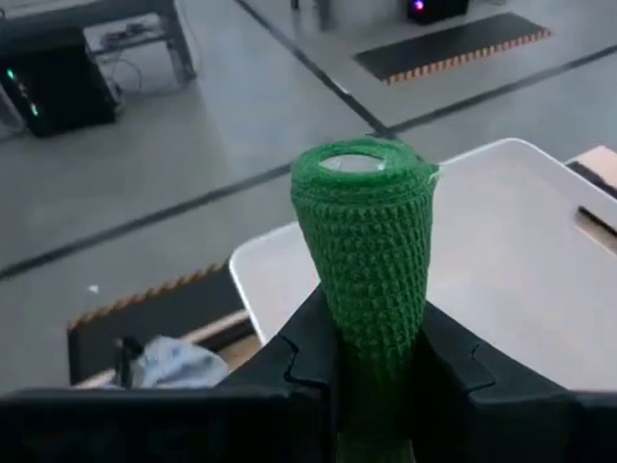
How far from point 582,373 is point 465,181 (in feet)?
0.918

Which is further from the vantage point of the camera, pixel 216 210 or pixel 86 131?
pixel 86 131

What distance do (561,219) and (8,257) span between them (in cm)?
227.1

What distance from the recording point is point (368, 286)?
7.6 centimetres

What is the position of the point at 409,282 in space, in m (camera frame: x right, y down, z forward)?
(0.019, 0.010, 0.078)

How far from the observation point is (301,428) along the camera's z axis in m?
0.043

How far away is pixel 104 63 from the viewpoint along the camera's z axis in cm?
277.1

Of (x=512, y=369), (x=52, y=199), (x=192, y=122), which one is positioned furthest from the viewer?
(x=192, y=122)

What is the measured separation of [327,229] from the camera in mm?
75

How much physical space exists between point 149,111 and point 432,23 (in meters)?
2.298

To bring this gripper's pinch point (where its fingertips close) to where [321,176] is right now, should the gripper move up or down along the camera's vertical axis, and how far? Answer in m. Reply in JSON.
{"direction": "up", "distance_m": 0.030}

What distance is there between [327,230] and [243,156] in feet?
7.659

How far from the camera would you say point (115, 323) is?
63.39 inches

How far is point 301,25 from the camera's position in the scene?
3.503 metres

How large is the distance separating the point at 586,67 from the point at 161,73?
2.908 m

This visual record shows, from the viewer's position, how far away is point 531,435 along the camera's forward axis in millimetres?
42

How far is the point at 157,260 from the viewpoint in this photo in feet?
6.163

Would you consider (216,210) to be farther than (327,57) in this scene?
No

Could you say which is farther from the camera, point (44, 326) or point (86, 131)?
point (86, 131)

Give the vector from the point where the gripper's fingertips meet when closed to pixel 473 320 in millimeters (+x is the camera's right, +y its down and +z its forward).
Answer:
(209, 102, 446)

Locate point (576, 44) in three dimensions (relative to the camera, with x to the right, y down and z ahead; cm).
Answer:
(193.5, -135.2, 287.2)

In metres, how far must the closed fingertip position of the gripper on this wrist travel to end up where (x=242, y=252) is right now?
0.293

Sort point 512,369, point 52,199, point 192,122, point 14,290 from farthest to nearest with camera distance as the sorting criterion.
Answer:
point 192,122 → point 52,199 → point 14,290 → point 512,369

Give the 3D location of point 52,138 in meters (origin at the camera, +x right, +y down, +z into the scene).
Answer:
(-1.577, -0.574, 2.653)

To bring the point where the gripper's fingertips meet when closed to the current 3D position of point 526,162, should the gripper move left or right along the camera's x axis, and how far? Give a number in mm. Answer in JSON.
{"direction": "right", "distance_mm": 239}

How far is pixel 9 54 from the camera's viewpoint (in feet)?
7.630
